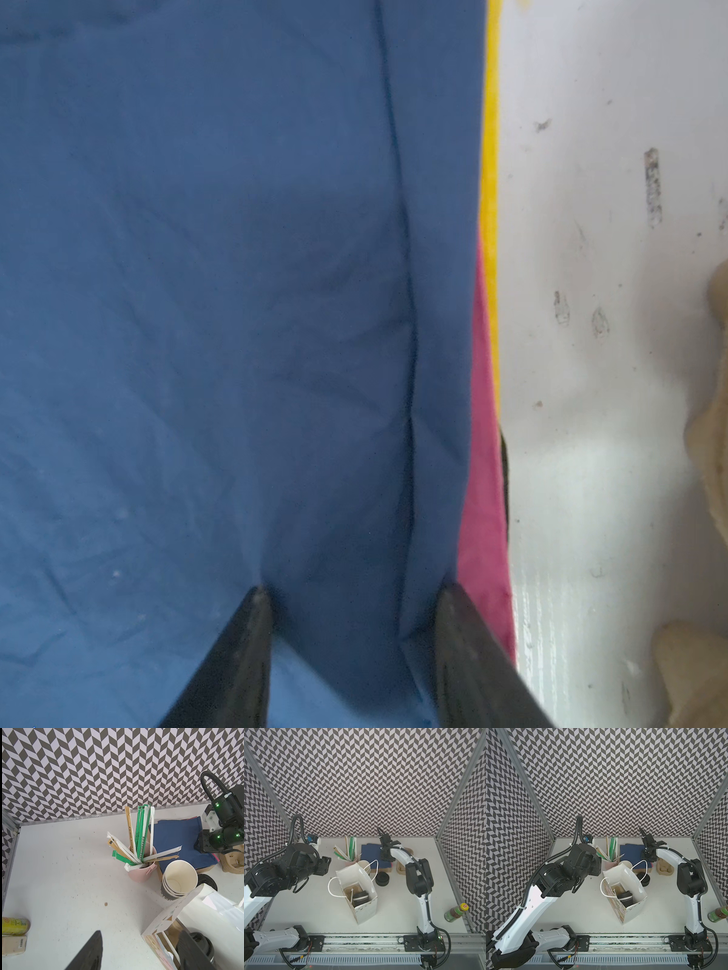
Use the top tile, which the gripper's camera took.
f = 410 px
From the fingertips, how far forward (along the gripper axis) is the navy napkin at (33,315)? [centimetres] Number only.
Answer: 2.0
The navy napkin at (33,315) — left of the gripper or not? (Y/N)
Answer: Y
